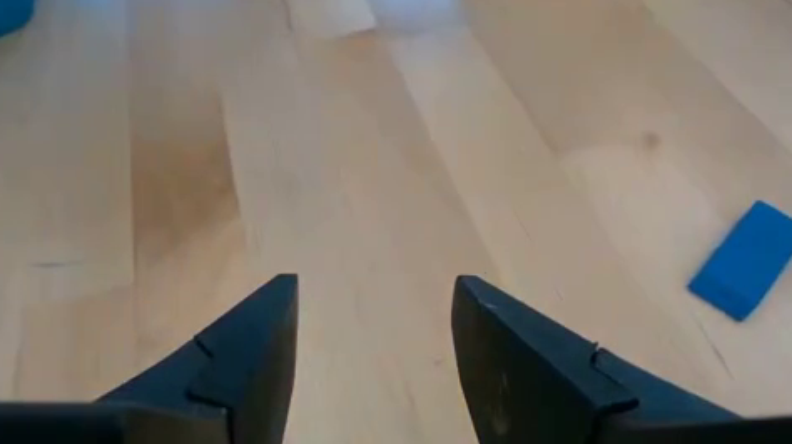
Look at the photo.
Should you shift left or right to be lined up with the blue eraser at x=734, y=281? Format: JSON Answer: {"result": "right"}
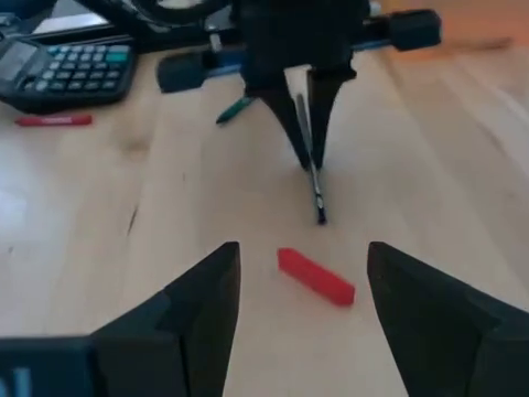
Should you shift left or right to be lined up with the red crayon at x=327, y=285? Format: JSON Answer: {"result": "right"}
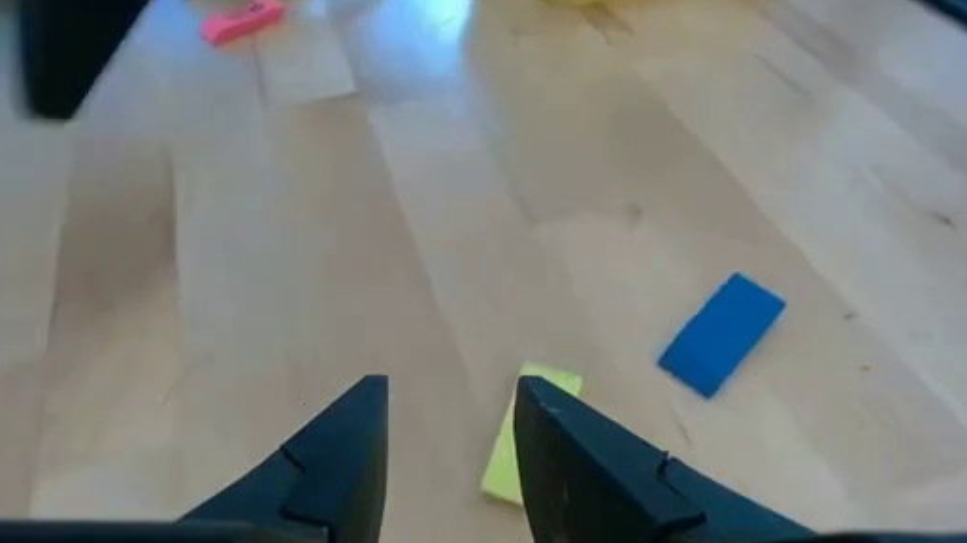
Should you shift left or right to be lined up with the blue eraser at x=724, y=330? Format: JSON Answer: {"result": "right"}
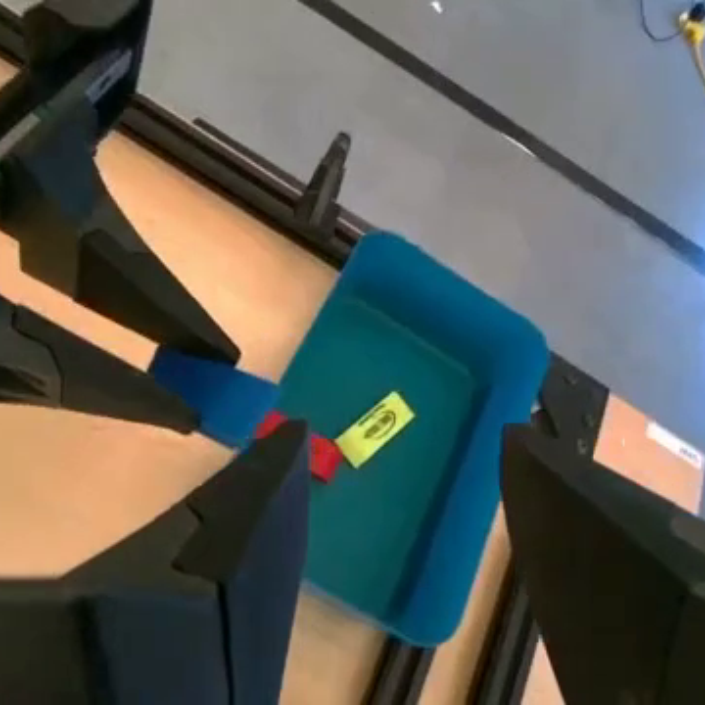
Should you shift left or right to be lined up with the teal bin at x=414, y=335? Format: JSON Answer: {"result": "right"}
